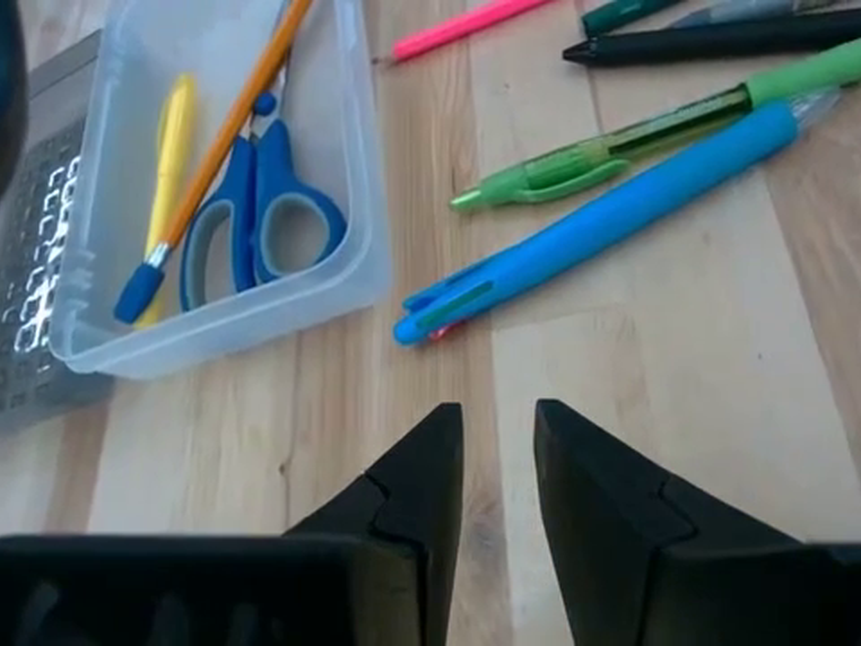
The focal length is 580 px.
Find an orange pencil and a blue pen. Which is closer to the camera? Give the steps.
Orange pencil: at (144, 284), depth: about 23.4 cm
Blue pen: at (678, 180), depth: about 16.8 cm
Compare the depths: 16.8 < 23.4
Answer: blue pen
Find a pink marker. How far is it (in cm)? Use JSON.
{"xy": [454, 27], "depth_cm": 24.0}
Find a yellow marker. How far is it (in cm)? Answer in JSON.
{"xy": [176, 124], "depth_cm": 27.8}
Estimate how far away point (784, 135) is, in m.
0.163
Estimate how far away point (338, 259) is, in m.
0.175
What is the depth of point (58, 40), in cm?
41.1
